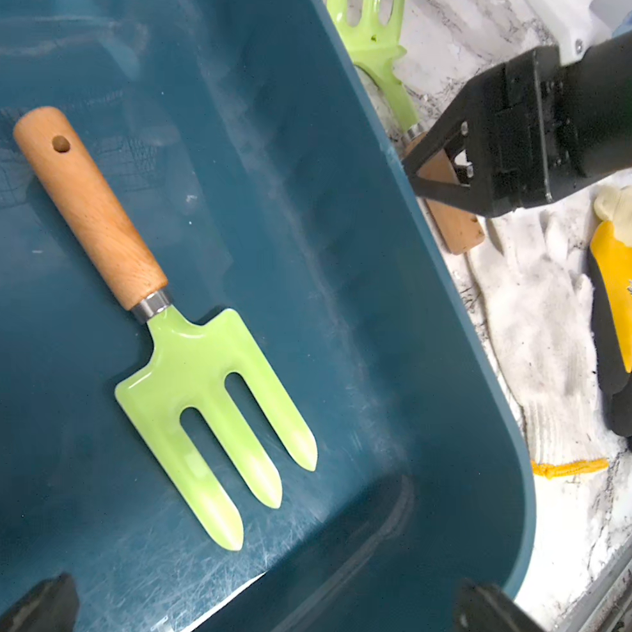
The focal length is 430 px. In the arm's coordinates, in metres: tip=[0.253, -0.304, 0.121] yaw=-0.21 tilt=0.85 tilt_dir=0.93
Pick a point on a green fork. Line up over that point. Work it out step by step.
Green fork: pixel (152, 306)
Going straight down, the gripper lands at: (160, 544)
Offset right in the picture ≈ -0.013 m
Offset up in the picture ≈ 0.096 m
Picture right, in the arm's axes = (cos(yaw), sin(yaw)) = (cos(-0.21), sin(-0.21)) = (0.978, -0.208)
Picture up, in the arm's axes = (-sin(yaw), cos(yaw)) = (0.208, 0.978)
Move = offset right * picture right + offset up * picture up = -0.013 * (0.978, -0.208) + 0.096 * (0.208, 0.978) = (0.007, 0.097) m
Goal = tip + move = (0.253, -0.304) + (0.007, 0.097) = (0.260, -0.207) m
Distance to move = sqrt(0.007^2 + 0.097^2) = 0.097 m
Lined up before moving (within 0.02 m)? 0.097 >= 0.02, so no
